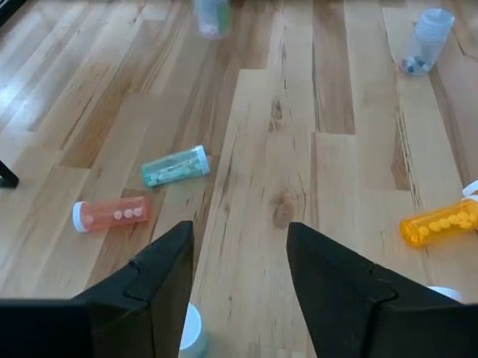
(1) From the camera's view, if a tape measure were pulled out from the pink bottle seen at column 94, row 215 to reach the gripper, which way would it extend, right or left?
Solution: Right
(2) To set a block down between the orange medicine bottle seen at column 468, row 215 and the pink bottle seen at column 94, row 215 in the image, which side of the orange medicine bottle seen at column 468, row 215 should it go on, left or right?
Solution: Left
